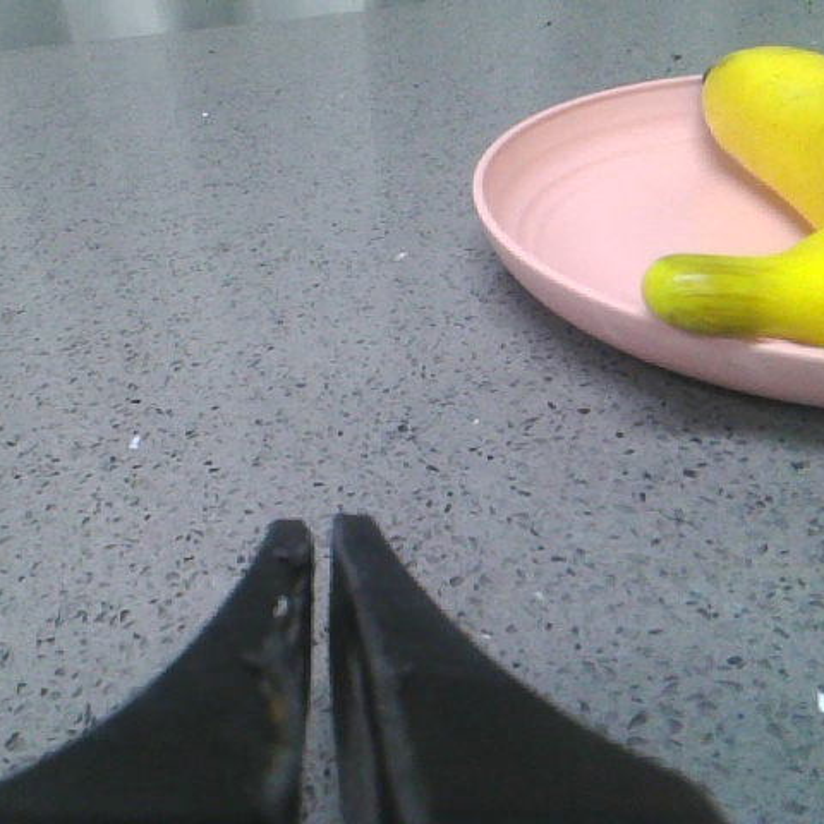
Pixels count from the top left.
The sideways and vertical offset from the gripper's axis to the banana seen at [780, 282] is 9.7cm right and 2.8cm up.
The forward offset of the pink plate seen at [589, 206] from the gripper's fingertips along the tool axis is 20.2cm.
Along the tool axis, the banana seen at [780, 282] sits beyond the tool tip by 7.3cm.
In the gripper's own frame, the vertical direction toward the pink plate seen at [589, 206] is up.
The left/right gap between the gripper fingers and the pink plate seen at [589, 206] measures 9.9cm right.
